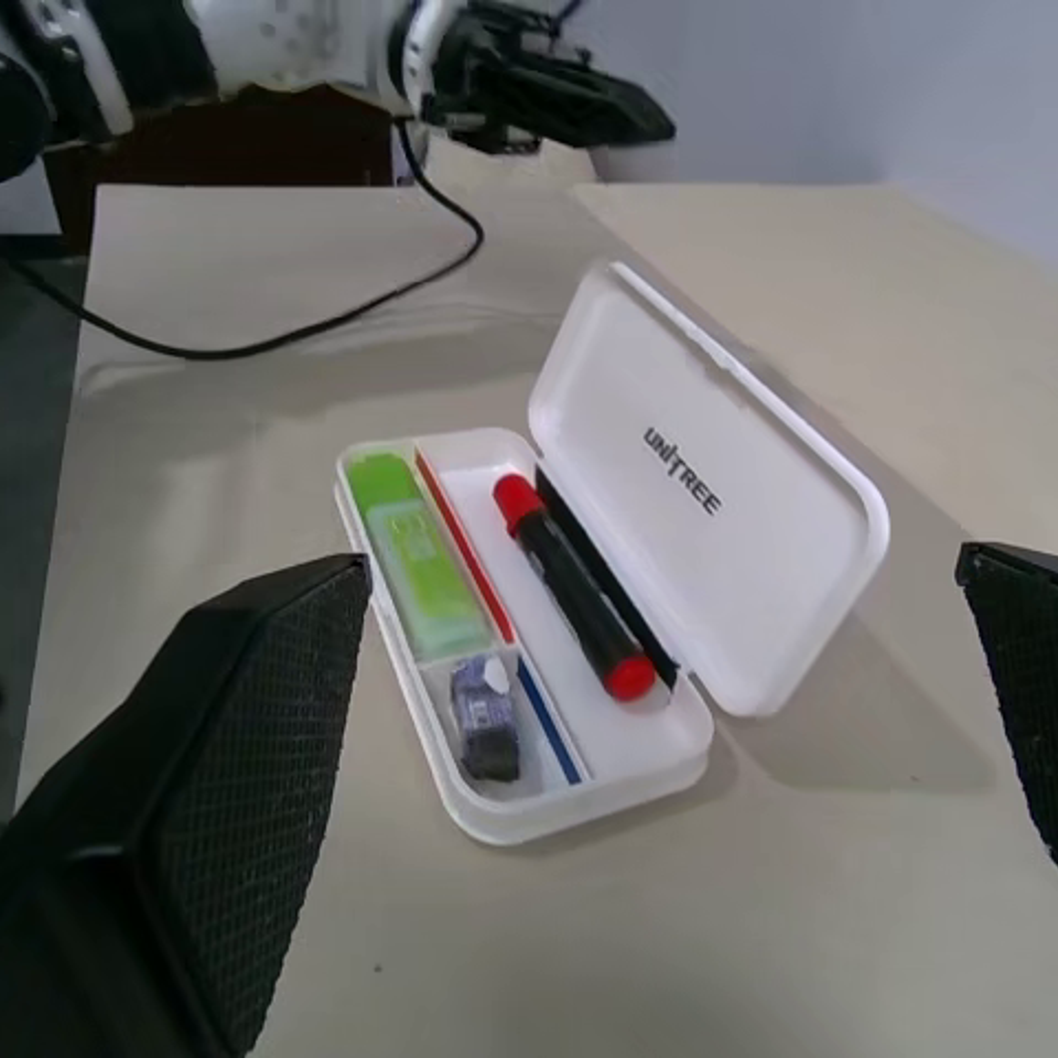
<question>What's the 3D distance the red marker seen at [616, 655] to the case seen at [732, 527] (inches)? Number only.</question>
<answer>2.3</answer>
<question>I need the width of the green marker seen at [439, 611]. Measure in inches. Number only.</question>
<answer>0.9</answer>
